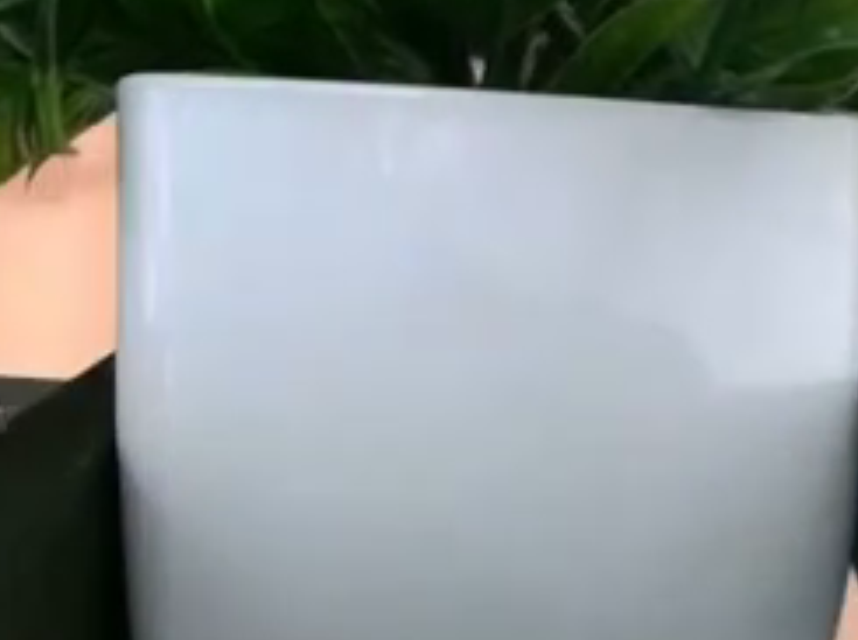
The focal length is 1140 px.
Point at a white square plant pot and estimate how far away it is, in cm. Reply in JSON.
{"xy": [495, 424], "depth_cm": 7.8}
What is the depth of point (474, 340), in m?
0.08
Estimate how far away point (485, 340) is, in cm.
7.8
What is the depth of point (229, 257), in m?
0.08
